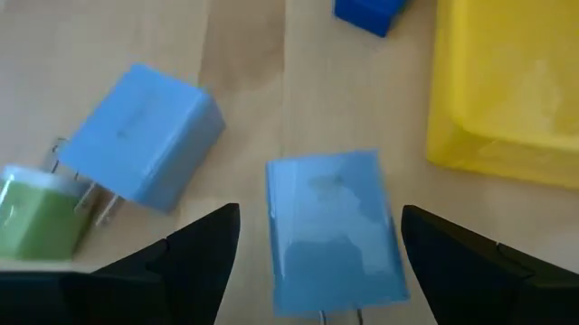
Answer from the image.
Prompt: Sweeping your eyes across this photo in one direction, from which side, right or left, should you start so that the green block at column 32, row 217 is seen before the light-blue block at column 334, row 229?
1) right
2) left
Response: 2)

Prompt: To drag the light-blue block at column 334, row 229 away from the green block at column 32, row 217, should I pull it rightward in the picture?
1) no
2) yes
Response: 2)

